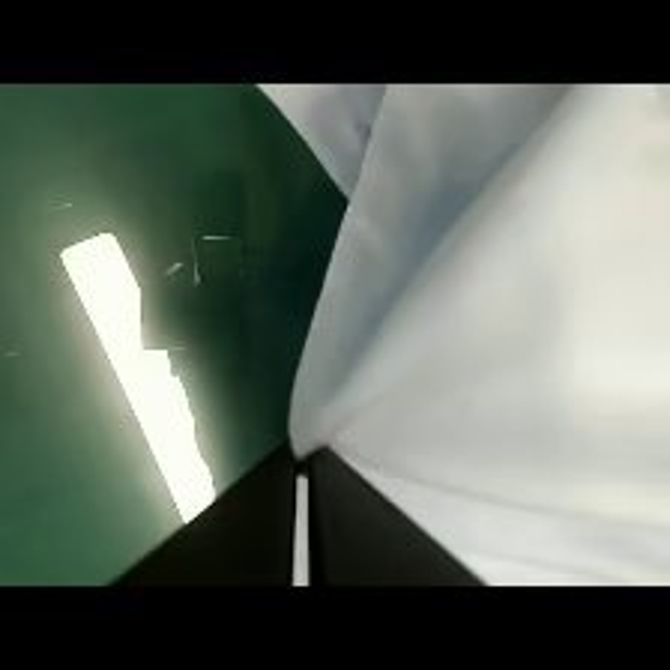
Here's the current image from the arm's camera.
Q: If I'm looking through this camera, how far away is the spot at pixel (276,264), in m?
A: Approximately 0.28m
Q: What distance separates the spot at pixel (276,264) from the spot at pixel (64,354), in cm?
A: Approximately 9cm
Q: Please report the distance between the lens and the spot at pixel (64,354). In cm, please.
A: Approximately 28cm
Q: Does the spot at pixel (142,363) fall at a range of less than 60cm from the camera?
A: Yes
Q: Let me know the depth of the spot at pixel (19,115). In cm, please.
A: Approximately 26cm
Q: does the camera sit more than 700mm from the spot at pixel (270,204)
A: No
